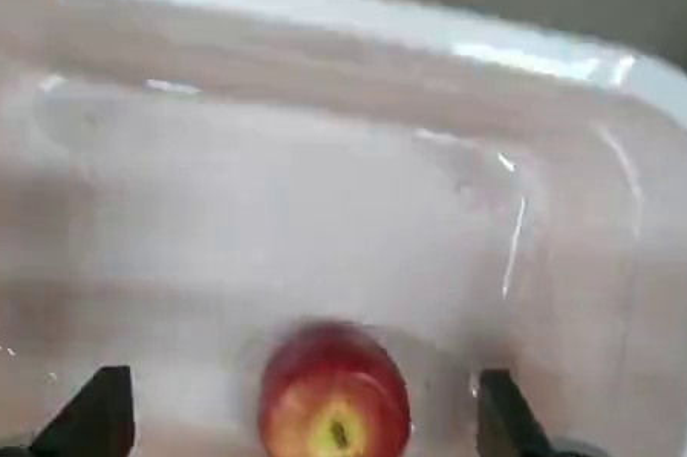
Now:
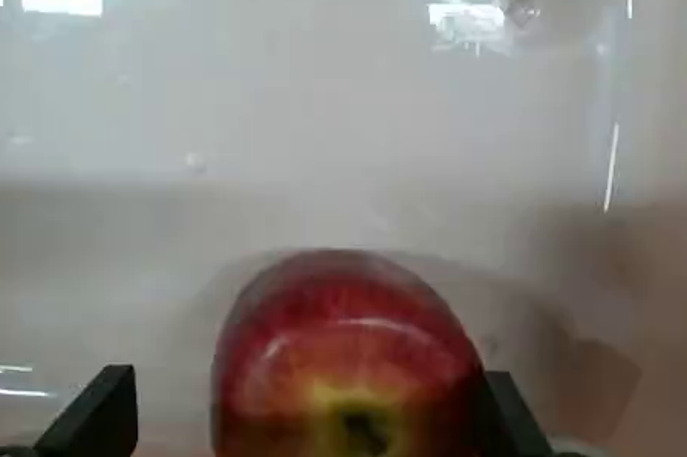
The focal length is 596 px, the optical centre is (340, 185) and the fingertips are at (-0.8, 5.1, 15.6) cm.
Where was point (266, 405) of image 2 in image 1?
[285, 416]
